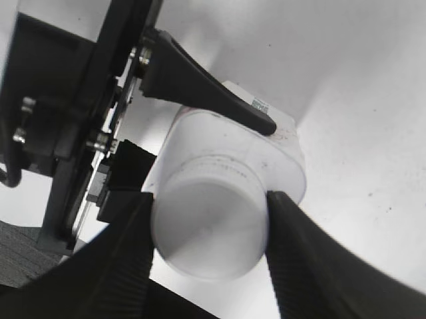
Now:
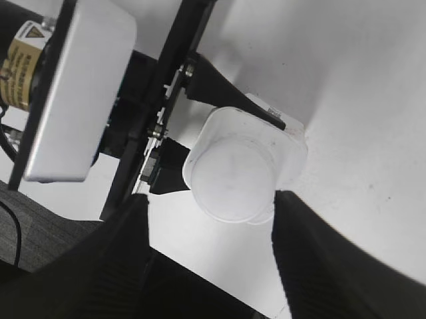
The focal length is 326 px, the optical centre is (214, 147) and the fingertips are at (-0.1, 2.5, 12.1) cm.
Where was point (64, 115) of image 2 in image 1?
out of view
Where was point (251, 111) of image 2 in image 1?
[234, 117]
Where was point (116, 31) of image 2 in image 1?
out of view
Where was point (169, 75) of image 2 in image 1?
[114, 64]
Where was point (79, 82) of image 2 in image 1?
out of view
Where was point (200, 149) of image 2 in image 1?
[165, 171]
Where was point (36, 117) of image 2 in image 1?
out of view
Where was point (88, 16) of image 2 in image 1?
out of view
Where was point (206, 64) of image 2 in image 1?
[167, 47]
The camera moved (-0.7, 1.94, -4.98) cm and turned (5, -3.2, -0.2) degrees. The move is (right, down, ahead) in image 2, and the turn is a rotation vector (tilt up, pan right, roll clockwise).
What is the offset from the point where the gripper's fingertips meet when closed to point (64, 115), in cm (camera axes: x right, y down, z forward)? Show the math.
In image 1: out of view, so can't triangulate
Depth by eye ≈ 11.9 cm
Right of the camera = (x − centre x) × depth ÷ focal length = (64 − 214) × 11.9 ÷ 326 = -5.5 cm
Down from the camera = (y − centre y) × depth ÷ focal length = (115 − 147) × 11.9 ÷ 326 = -1.2 cm
Offset = (right, down, depth) − fingertips = (-5.5, -1.2, 11.9) − (-0.1, 2.5, 12.1) = (-5.4, -3.7, -0.2) cm
Would the fingertips close on that exact spot? no
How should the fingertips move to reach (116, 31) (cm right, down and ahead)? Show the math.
In image 1: out of view, so can't triangulate
Depth by eye ≈ 11.7 cm
Right of the camera = (x − centre x) × depth ÷ focal length = (116 − 214) × 11.7 ÷ 326 = -3.5 cm
Down from the camera = (y − centre y) × depth ÷ focal length = (31 − 147) × 11.7 ÷ 326 = -4.2 cm
Offset = (right, down, depth) − fingertips = (-3.5, -4.2, 11.7) − (-0.1, 2.5, 12.1) = (-3.4, -6.7, -0.4) cm
Would the fingertips close on that exact spot? no
